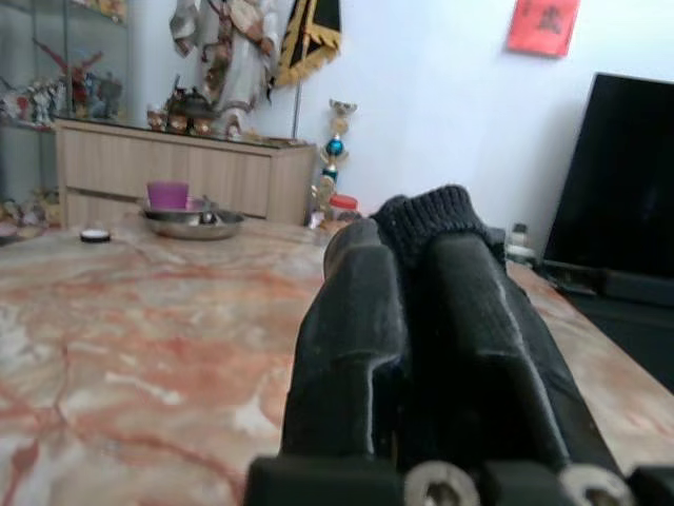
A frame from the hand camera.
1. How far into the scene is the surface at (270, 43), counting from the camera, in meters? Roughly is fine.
Estimated at 1.35 m.
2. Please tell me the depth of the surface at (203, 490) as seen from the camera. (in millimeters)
About 264 mm.
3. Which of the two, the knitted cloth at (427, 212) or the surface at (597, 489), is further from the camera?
the knitted cloth at (427, 212)
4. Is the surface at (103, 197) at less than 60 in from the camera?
yes
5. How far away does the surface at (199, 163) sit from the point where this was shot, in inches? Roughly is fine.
Around 43 in.
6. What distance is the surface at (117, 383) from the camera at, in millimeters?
354 mm, roughly.
